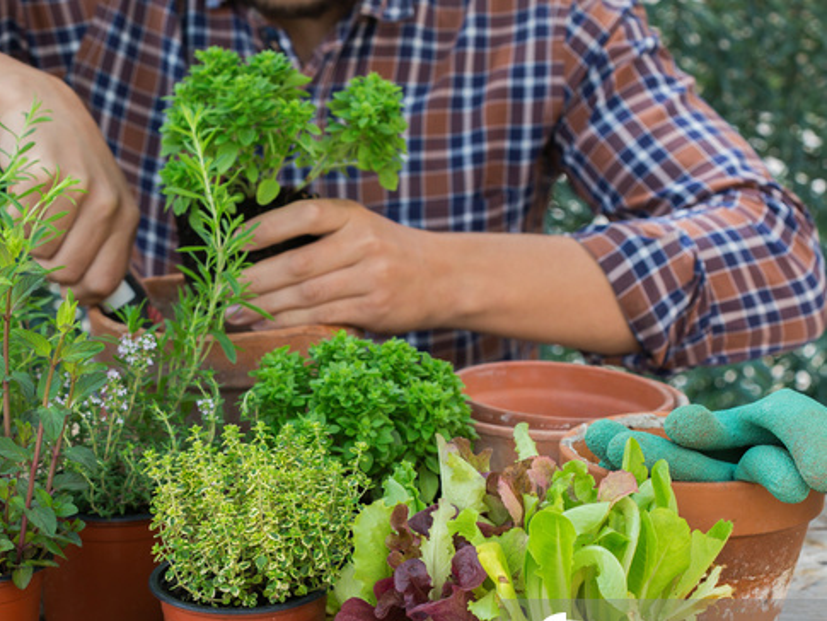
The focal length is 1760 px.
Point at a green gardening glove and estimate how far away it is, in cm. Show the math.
Position in the image: (703, 463)
Edge pixels: (587, 437), (805, 481)
Apparent size = √((805 - 587)² + (481 - 437)²) = 222 px
Actual size ≈ 14.2 cm
Depth = focal length · actual size / apparent size = 1760 · 14.2 / 222 = 112.6 cm
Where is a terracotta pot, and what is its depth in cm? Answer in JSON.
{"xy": [739, 558], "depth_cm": 114.1}
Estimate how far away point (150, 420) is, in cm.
126.2
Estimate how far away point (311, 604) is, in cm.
109.4
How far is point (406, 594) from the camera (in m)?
1.05
